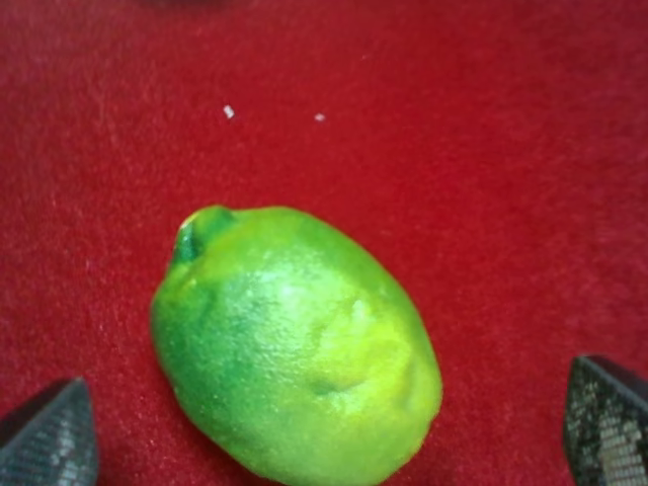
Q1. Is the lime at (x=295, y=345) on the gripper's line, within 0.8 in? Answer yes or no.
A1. yes

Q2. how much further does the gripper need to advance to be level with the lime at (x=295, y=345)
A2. about 1.5 cm

